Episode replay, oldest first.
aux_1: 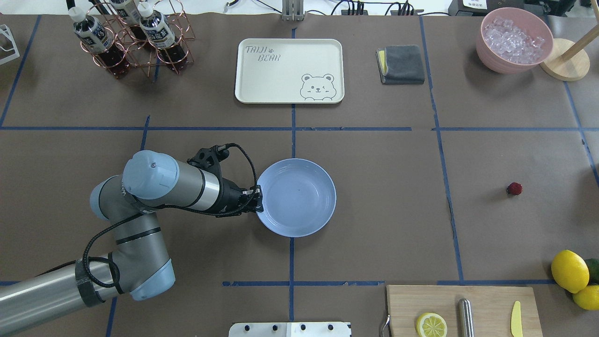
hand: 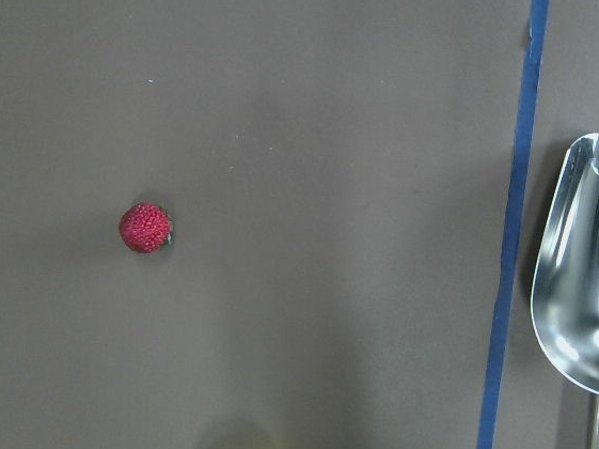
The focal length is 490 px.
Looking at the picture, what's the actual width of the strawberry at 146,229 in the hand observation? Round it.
Looks like 3 centimeters.

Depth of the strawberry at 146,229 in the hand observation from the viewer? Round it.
Somewhere near 31 centimeters.

